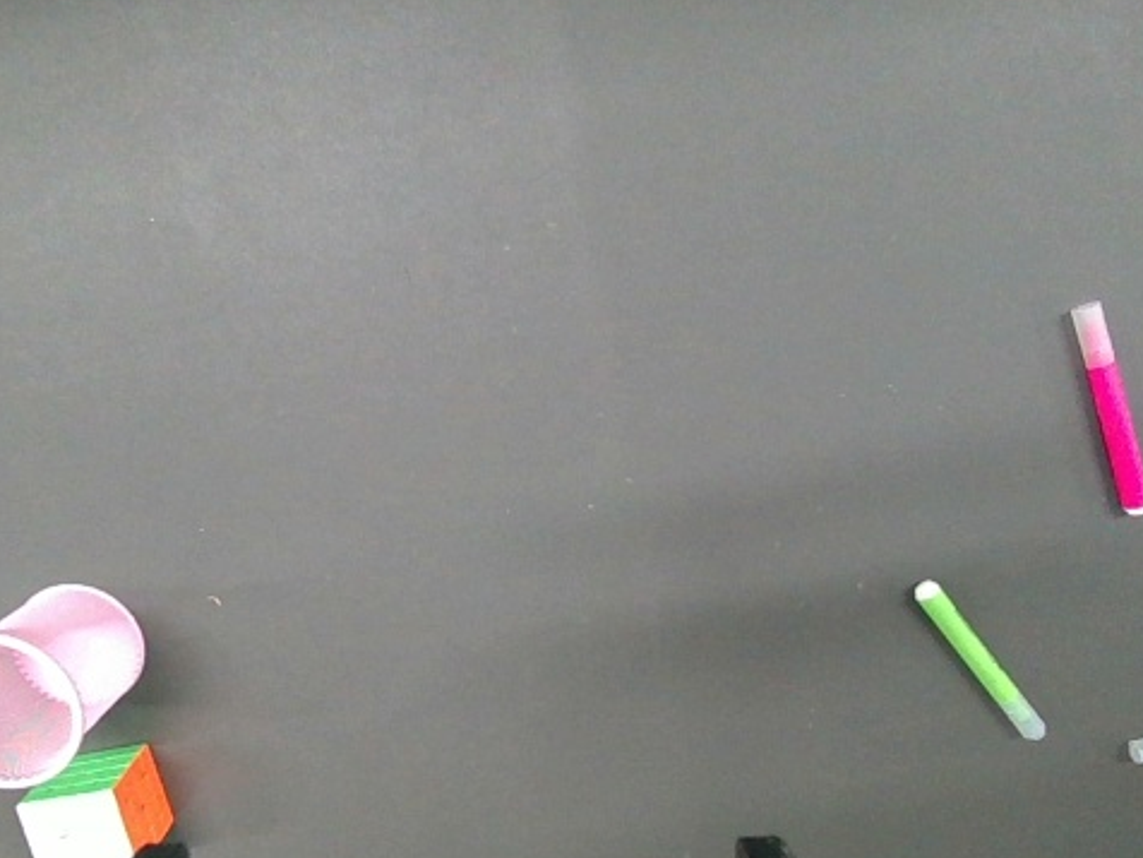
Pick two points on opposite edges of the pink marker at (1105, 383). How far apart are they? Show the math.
True size ≈ 13.2 cm
Opposite edges: (1085, 304), (1140, 515)
Size in the image = √((1140 − 1085)² + (515 − 304)²) = 218 px
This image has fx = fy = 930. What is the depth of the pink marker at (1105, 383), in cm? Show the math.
Depth = focal length × true size ÷ size in the image = 930 × 13.2 ÷ 218 = 56.3 cm
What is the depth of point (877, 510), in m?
0.565
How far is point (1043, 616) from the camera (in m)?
0.583
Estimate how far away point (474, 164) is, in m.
0.512
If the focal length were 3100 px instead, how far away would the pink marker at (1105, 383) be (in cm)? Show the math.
Depth = focal length × true size ÷ size in the image = 3100 × 13.2 ÷ 218 = 187.7 cm
